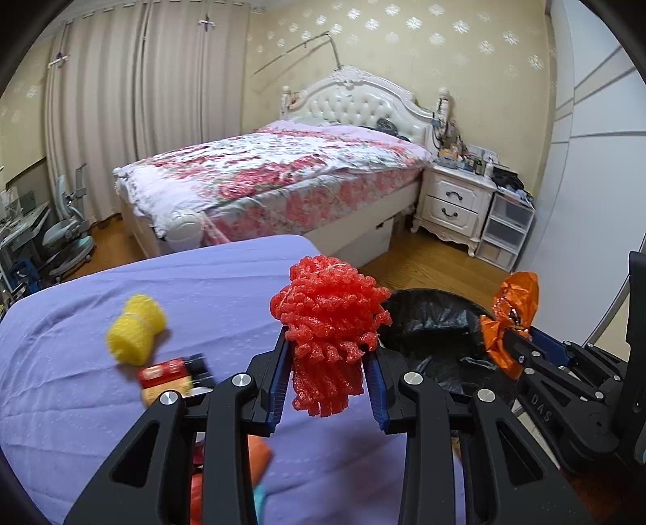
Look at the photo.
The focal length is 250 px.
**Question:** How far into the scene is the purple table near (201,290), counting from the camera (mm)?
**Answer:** 287mm

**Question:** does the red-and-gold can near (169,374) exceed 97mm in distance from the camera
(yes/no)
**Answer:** yes

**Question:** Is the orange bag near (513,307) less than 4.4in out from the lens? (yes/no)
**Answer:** no

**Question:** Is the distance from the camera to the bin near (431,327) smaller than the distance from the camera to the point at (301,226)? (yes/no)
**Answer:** yes

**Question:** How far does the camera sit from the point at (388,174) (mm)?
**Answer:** 1189mm

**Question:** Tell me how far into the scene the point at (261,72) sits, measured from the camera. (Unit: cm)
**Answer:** 236.9cm

